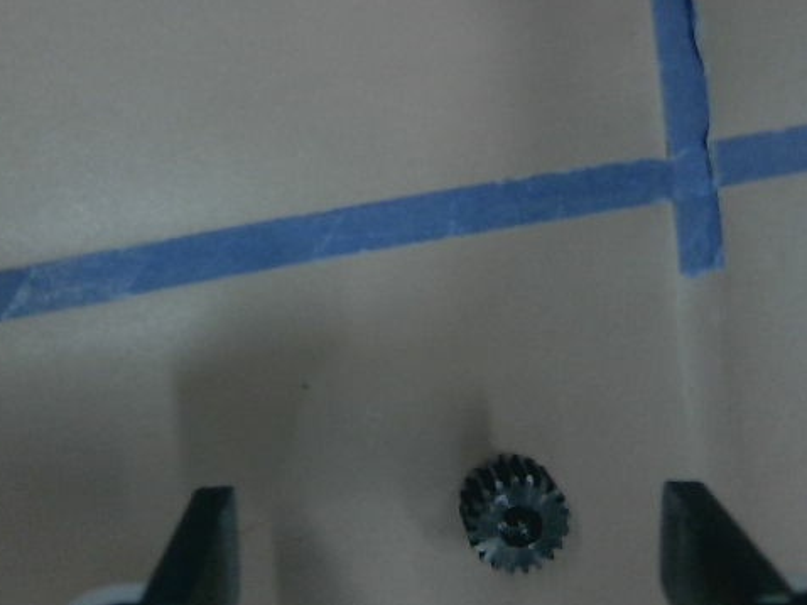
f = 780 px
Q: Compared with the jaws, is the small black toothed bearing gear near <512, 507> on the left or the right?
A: Right
